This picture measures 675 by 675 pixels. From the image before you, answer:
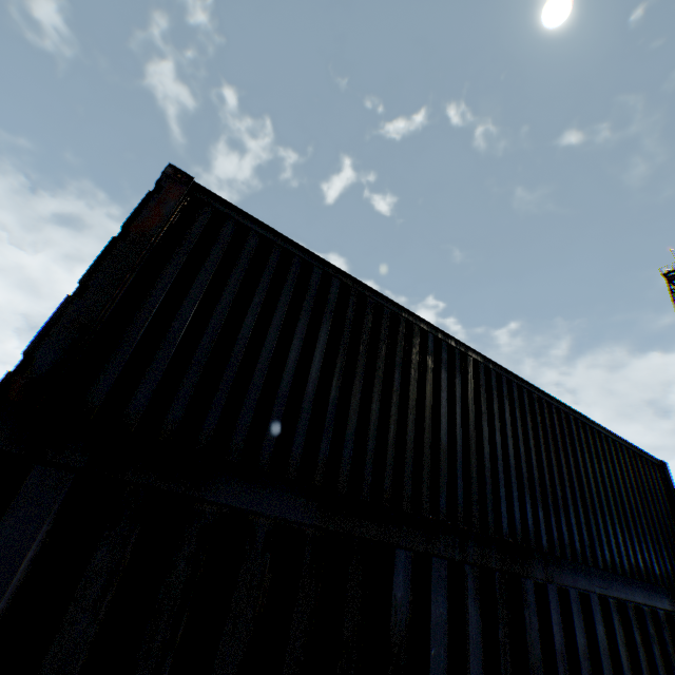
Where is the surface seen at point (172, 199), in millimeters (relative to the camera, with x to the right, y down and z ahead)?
(-1764, -1471, 3607)

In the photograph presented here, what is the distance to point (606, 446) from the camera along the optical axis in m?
7.18

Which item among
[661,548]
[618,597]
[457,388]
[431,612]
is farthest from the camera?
[661,548]

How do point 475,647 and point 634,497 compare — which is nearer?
point 475,647

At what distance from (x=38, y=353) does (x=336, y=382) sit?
2.68 meters

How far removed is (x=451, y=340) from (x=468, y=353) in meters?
0.41

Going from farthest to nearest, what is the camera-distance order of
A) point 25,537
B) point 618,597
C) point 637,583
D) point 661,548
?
point 661,548 → point 637,583 → point 618,597 → point 25,537

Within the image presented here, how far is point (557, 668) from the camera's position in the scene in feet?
7.50

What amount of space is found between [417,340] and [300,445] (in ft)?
8.18

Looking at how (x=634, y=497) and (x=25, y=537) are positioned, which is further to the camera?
(x=634, y=497)

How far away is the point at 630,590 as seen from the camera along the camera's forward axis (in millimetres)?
3068

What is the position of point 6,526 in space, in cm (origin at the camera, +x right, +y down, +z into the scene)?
(-115, 66, 118)

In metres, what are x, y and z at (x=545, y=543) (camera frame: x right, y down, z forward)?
(3.03, 3.00, 4.91)

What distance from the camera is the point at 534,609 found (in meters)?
2.37

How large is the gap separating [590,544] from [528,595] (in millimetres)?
4475

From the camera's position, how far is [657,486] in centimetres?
782

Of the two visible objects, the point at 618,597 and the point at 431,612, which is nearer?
the point at 431,612

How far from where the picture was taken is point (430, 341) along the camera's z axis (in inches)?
205

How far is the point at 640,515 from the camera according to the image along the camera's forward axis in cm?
681

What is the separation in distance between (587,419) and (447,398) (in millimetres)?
4306

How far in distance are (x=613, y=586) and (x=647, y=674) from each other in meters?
0.63

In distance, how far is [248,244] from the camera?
400 centimetres

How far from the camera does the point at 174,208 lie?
3596 mm
